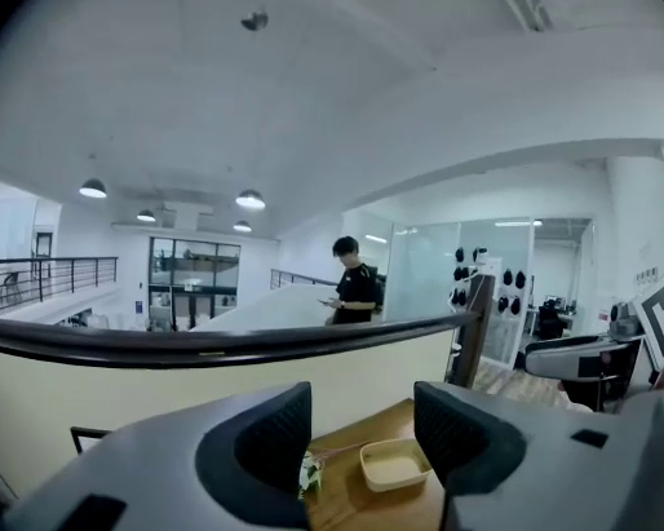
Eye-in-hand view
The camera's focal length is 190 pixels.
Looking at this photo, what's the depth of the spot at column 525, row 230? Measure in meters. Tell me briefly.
2.03 metres, roughly.
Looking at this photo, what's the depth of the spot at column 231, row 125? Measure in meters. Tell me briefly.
2.64 metres, roughly.
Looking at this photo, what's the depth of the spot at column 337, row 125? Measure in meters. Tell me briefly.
2.62 metres, roughly.
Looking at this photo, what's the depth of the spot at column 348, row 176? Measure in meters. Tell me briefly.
2.68 metres, roughly.
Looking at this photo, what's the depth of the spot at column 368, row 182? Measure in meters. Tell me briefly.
2.27 metres, roughly.
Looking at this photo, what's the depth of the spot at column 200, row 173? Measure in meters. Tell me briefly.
3.86 metres, roughly.
